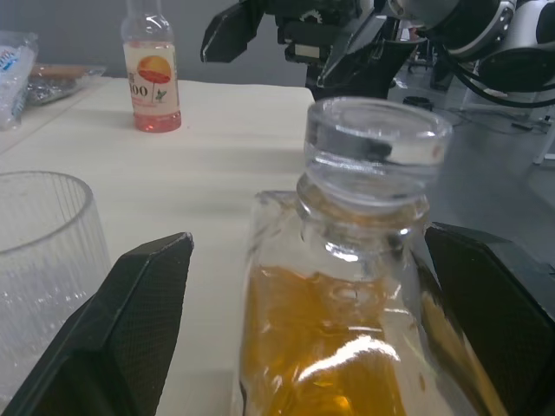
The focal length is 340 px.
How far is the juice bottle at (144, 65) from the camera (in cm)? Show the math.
Real span ≈ 6.0 cm
Edges: (126, 68), (175, 62)
Apparent span = sqrt((175 - 126)^2 + (68 - 62)^2) = 49 px
Distance = focal length * real span / apparent span = 340 * 6.0 / 49 = 41.6 cm
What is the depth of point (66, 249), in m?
0.13
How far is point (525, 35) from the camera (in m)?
0.28
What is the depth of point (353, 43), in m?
0.20
